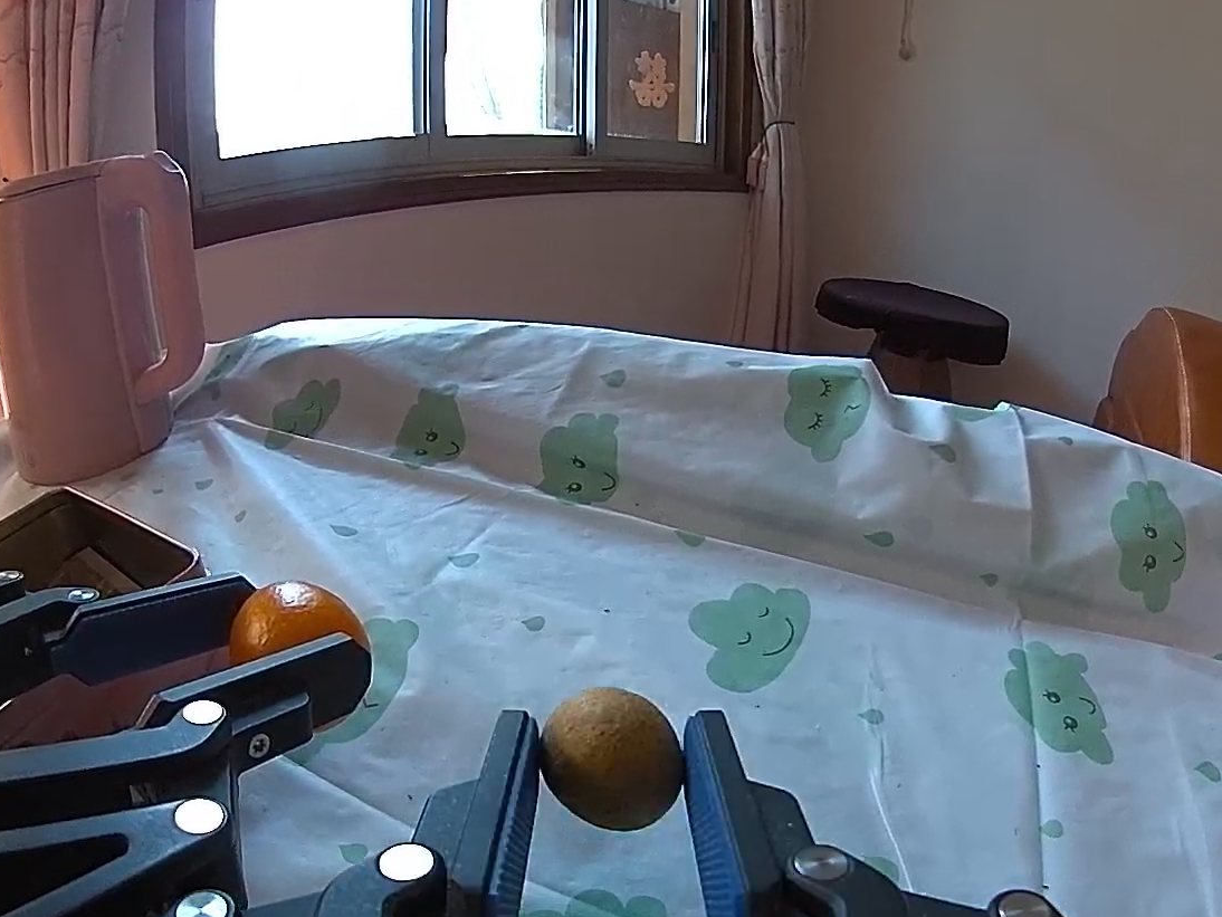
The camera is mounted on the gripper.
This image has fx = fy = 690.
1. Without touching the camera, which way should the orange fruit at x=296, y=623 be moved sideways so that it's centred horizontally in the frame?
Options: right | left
right
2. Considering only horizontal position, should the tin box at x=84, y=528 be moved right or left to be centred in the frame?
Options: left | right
right
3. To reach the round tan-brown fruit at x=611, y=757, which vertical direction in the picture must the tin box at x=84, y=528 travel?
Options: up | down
down
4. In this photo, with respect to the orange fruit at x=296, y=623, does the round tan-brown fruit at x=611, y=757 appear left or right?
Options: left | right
right
